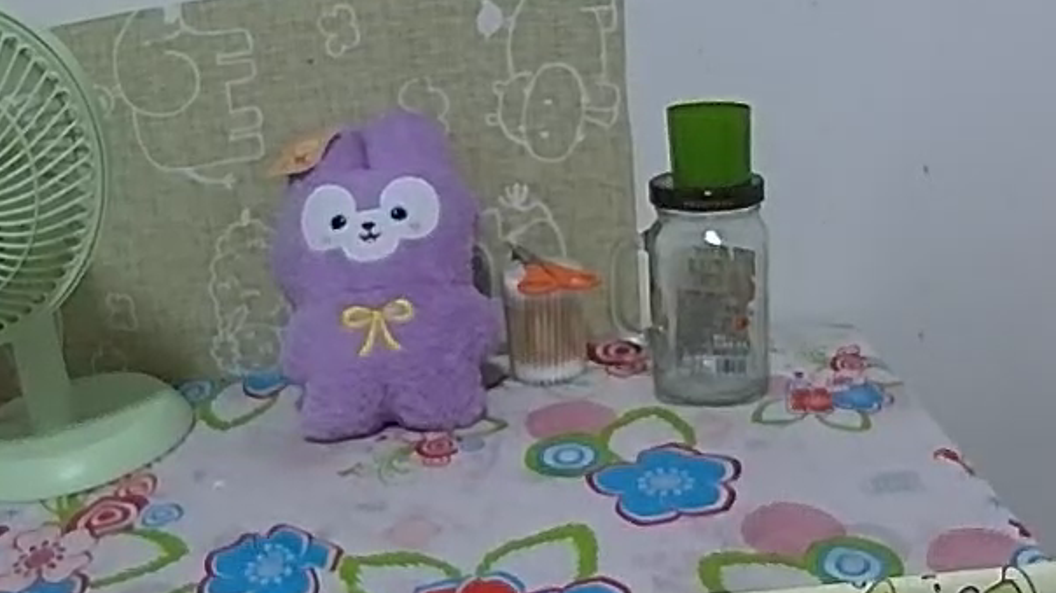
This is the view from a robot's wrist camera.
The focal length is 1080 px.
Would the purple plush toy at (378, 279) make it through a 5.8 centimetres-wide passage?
Nope
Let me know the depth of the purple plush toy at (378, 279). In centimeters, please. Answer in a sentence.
The camera is separated from the purple plush toy at (378, 279) by 66 centimetres.
